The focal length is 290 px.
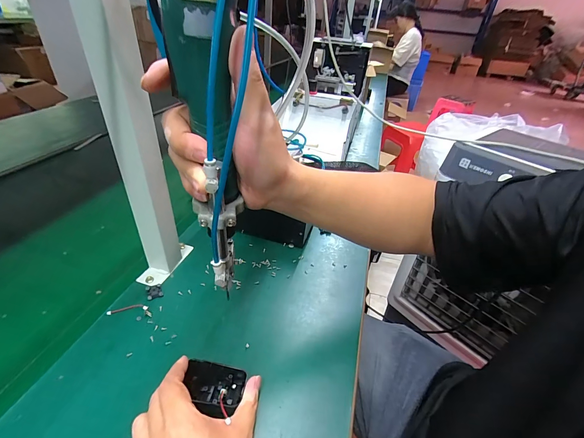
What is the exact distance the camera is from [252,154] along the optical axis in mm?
229

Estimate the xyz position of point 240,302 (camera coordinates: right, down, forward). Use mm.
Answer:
(-77, 125, 438)

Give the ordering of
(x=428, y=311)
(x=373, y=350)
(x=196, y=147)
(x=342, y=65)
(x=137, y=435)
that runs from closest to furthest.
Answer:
(x=196, y=147) < (x=137, y=435) < (x=373, y=350) < (x=428, y=311) < (x=342, y=65)

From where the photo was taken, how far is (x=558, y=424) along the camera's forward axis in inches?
8.58

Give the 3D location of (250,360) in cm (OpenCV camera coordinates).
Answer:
(-5.3, 17.8, 37.0)

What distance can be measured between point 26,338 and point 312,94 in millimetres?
832

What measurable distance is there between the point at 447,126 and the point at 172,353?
1620 mm

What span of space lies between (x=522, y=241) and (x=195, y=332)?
39.7 centimetres

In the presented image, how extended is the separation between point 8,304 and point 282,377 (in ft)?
1.310

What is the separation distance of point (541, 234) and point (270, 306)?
0.332m

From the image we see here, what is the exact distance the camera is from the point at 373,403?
19.24 inches

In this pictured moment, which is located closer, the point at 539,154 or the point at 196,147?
the point at 196,147

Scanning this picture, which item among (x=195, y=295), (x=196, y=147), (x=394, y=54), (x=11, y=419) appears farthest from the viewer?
(x=394, y=54)

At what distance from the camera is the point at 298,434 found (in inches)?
12.25

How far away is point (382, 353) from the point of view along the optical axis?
1.735 feet

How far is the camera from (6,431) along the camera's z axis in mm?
288

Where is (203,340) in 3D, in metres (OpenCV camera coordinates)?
(-0.117, 0.160, 0.386)

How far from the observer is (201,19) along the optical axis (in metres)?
0.180

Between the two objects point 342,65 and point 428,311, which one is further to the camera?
point 342,65

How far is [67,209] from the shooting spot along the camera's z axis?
782 millimetres

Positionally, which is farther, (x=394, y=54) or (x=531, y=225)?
(x=394, y=54)

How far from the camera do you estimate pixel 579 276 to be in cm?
23.9

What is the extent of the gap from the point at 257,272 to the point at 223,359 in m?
0.152
